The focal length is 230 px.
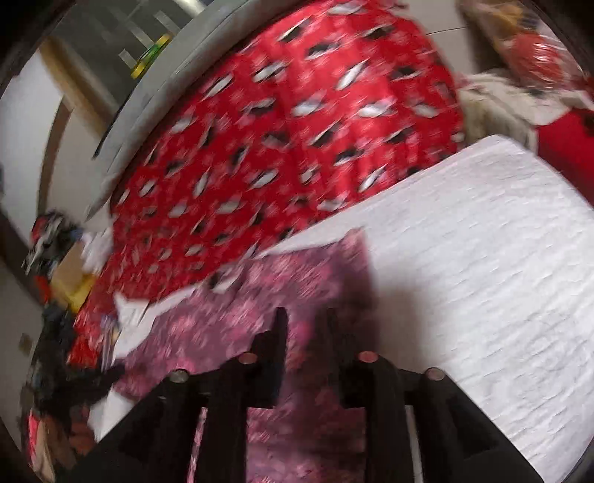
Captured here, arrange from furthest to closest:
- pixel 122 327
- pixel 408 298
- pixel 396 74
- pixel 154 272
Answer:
pixel 122 327 → pixel 154 272 → pixel 396 74 → pixel 408 298

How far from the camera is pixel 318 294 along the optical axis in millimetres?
212

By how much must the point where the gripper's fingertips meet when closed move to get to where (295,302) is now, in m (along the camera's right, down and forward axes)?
(-0.006, 0.011, 0.094)

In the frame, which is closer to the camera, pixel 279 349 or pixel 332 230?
pixel 279 349

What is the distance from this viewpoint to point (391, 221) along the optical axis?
237mm

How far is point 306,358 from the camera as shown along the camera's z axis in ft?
0.577

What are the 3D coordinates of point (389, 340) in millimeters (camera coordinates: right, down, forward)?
(67, 65, 156)

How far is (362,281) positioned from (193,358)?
242 millimetres

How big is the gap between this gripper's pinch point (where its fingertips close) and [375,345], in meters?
0.071

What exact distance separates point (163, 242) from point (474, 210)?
54.0 cm

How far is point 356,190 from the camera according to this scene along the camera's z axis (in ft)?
1.159

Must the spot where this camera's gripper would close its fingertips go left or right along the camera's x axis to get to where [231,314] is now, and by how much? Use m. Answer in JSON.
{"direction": "left", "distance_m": 0.090}

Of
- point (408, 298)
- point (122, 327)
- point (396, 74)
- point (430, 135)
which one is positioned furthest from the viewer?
point (122, 327)

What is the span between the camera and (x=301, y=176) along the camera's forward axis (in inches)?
13.41

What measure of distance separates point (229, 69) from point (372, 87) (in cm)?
20.2

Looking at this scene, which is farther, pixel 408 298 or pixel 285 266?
pixel 285 266

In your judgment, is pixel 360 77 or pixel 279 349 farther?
pixel 360 77

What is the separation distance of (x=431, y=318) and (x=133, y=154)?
0.482m

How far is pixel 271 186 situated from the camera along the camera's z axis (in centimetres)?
35.5

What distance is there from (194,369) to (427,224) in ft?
1.058

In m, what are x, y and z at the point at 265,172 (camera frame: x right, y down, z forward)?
(-0.056, -0.128, 0.338)

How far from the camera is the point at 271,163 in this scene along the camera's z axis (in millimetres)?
328

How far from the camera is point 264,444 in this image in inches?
5.38

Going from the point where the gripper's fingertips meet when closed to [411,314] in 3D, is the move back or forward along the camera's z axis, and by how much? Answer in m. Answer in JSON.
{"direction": "forward", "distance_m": 0.029}

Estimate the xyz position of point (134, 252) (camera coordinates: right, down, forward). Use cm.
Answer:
(-41.6, -0.3, 46.2)

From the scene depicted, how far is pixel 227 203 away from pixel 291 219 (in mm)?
116

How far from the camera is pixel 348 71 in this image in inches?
9.15
